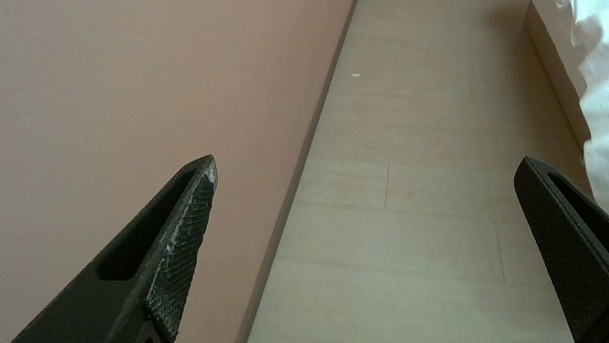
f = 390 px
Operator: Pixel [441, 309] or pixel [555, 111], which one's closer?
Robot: Pixel [441, 309]
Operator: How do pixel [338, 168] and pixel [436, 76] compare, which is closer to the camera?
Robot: Pixel [338, 168]
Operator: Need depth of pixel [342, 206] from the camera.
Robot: 105.1 cm
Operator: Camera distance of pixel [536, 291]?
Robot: 82.6 cm
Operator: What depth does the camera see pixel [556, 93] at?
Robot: 134.3 cm
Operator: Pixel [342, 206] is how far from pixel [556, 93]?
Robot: 92.8 cm
